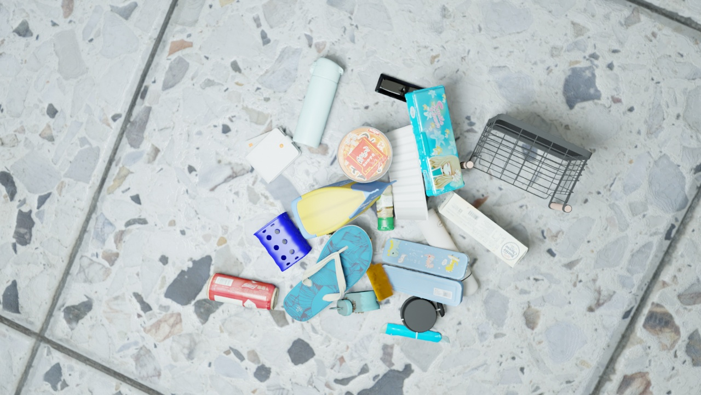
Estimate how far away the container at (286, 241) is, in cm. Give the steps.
Edge pixels: (269, 221), (298, 261)
Physical size ≈ 11.8 cm
Apparent size = √((298 − 269)² + (261 − 221)²) = 49 px
Focal length ≈ 500 px
Distance from the camera = focal length × physical size ÷ apparent size = 500 × 11.8 ÷ 49 = 120.4 cm
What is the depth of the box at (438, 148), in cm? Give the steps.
Edge pixels: (424, 88), (446, 192)
Physical size ≈ 23.7 cm
Apparent size = √((446 − 424)² + (192 − 88)²) = 106 px
Distance from the camera = focal length × physical size ÷ apparent size = 500 × 23.7 ÷ 106 = 111.8 cm
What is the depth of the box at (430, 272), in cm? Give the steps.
Edge pixels: (382, 258), (465, 277)
Physical size ≈ 20.0 cm
Apparent size = √((465 − 382)² + (277 − 258)²) = 85 px
Distance from the camera = focal length × physical size ÷ apparent size = 500 × 20.0 ÷ 85 = 117.6 cm
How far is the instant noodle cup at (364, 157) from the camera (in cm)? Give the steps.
Edge pixels: (336, 154), (392, 154)
Physical size ≈ 12.9 cm
Apparent size = 392 − 336 = 56 px
Distance from the camera = focal length × physical size ÷ apparent size = 500 × 12.9 ÷ 56 = 115.2 cm
